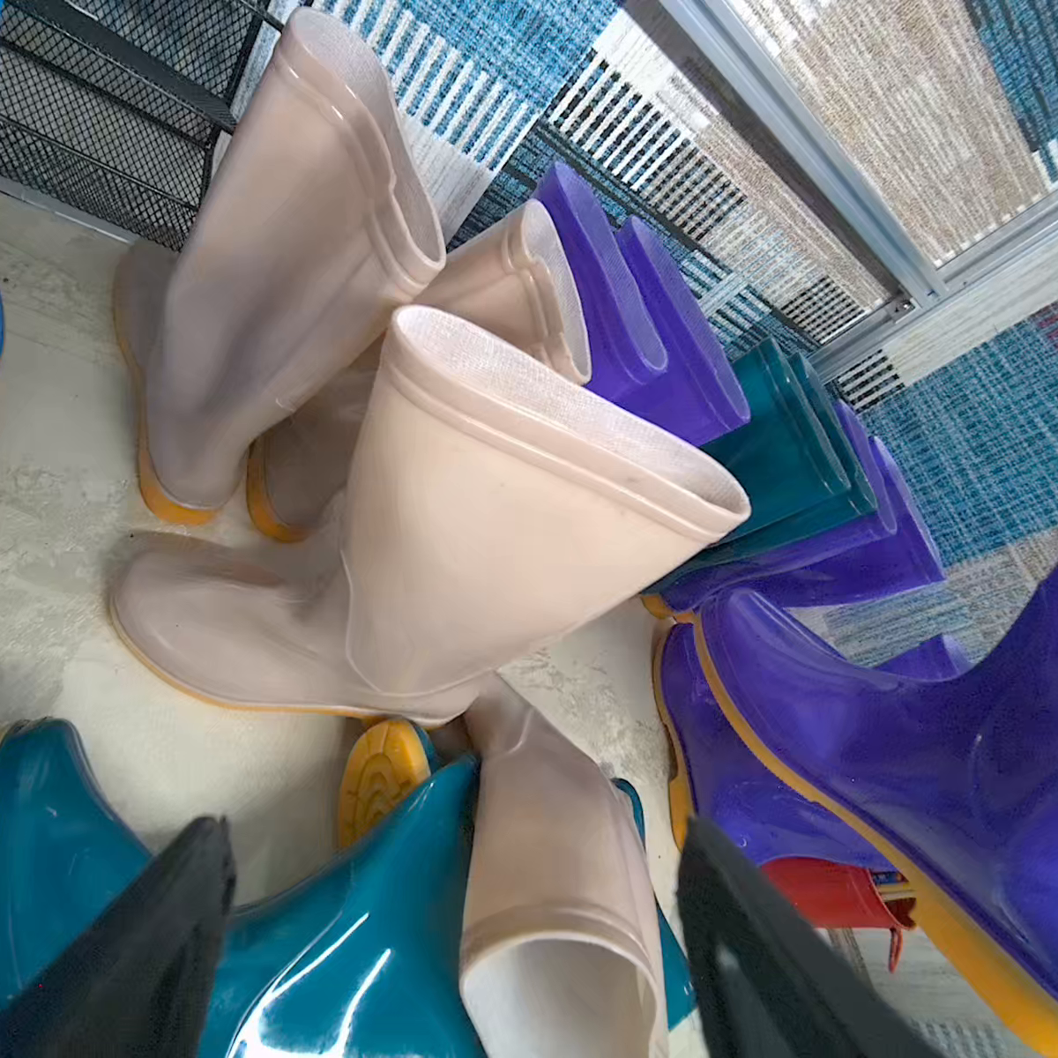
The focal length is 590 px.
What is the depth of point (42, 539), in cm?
36.3
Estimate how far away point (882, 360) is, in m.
0.805
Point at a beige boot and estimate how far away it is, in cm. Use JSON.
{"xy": [313, 244], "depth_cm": 30.2}
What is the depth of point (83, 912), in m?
0.237
